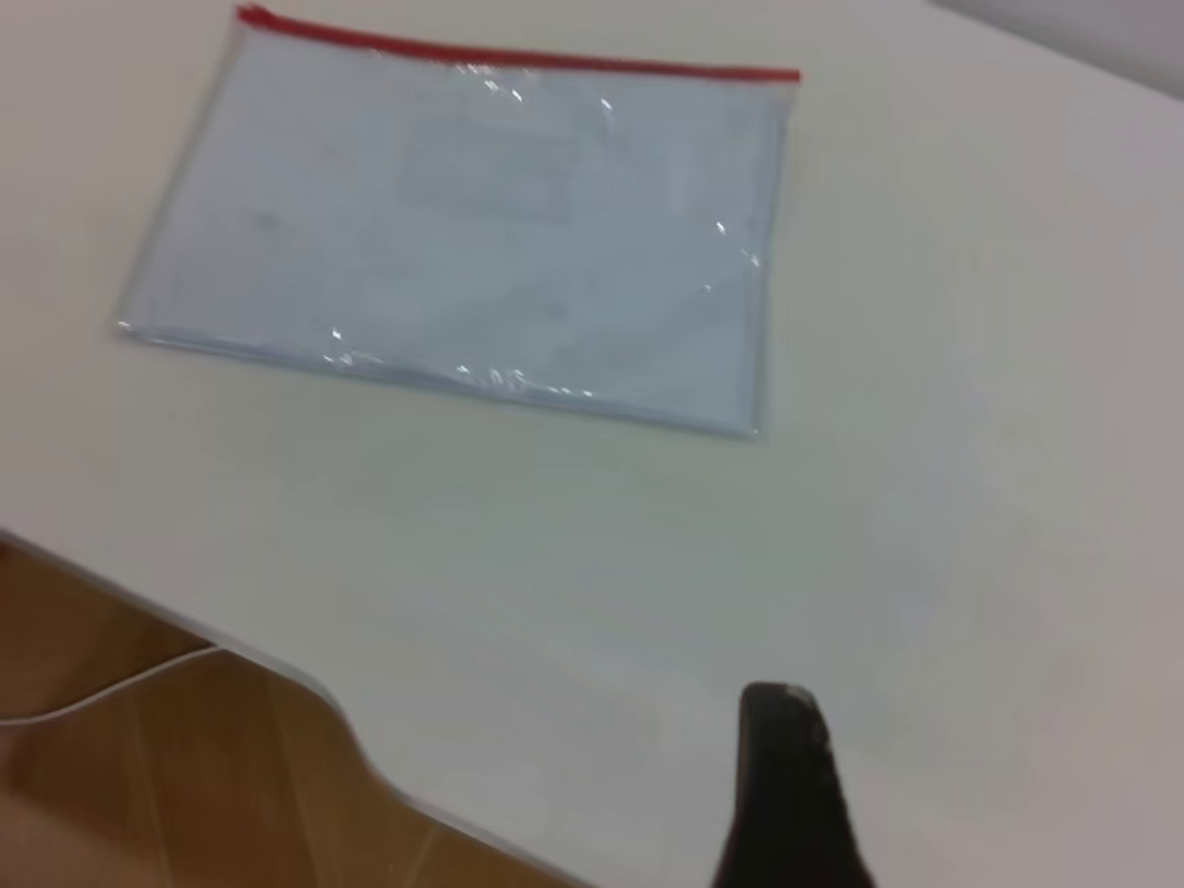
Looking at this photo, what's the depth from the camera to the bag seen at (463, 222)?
59.4 centimetres
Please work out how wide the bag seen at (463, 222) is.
31.4 centimetres
